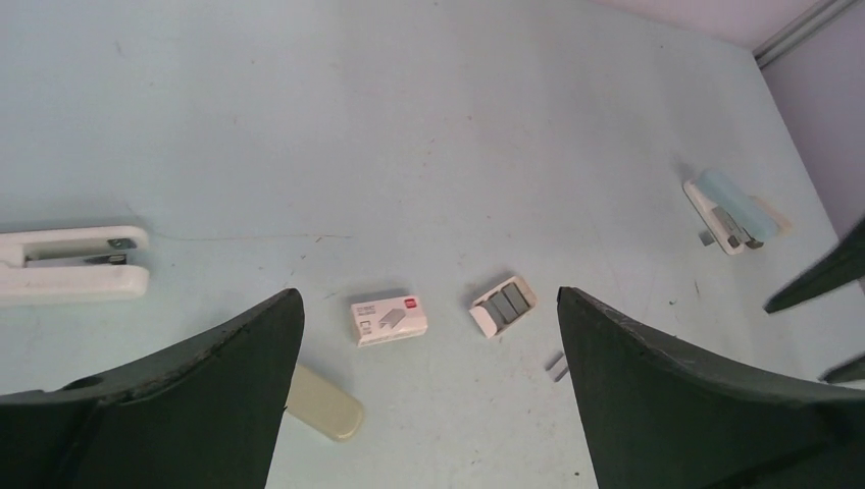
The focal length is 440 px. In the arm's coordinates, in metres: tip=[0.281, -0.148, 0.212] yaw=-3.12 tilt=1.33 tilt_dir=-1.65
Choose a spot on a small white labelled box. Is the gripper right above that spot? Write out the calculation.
Small white labelled box: pixel (392, 318)
Going straight down, the gripper lands at: (336, 378)
Error right in the picture ≈ 0.035 m
Error up in the picture ≈ 0.043 m
Picture right, in the arm's axes = (cos(yaw), sin(yaw)) = (cos(-3.12), sin(-3.12)) = (-1.000, -0.022)
Picture up, in the arm's axes = (-sin(yaw), cos(yaw)) = (0.022, -1.000)
Move = error right × picture right + error up × picture up = 0.035 × (-1.000, -0.022) + 0.043 × (0.022, -1.000) = (-0.034, -0.044) m
Goal = tip + move = (0.281, -0.148) + (-0.034, -0.044) = (0.247, -0.192) m
Length of the move = √((-0.034)² + (-0.044)²) = 0.056 m
Lined up (within 0.02 m)? 0.056 ≥ 0.02, so no
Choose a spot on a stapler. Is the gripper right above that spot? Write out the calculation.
Stapler: pixel (64, 265)
Going straight down, the gripper lands at: (336, 378)
Error right in the picture ≈ -0.178 m
Error up in the picture ≈ 0.059 m
Picture right, in the arm's axes = (cos(yaw), sin(yaw)) = (cos(-3.12), sin(-3.12)) = (-1.000, -0.022)
Picture up, in the arm's axes = (-sin(yaw), cos(yaw)) = (0.022, -1.000)
Move = error right × picture right + error up × picture up = -0.178 × (-1.000, -0.022) + 0.059 × (0.022, -1.000) = (0.179, -0.055) m
Goal = tip + move = (0.281, -0.148) + (0.179, -0.055) = (0.460, -0.203) m
Length of the move = √(0.179² + (-0.055)²) = 0.187 m
Lined up (within 0.02 m)? 0.187 ≥ 0.02, so no
